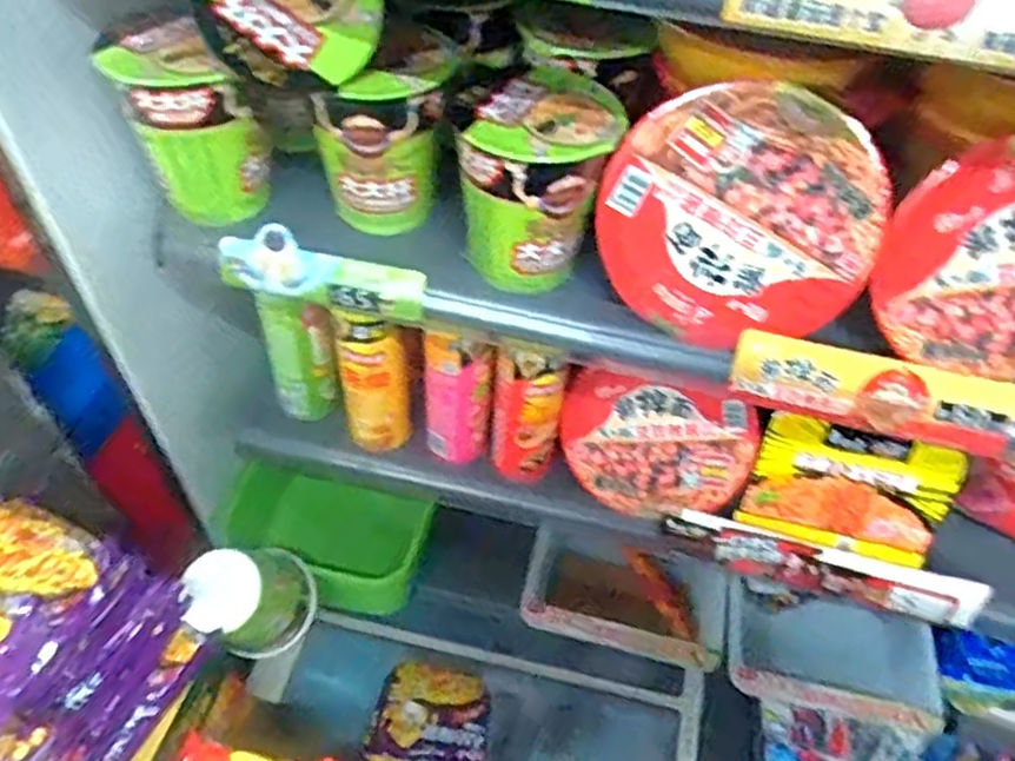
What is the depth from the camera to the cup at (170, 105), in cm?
60.2
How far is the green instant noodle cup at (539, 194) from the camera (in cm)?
57.7
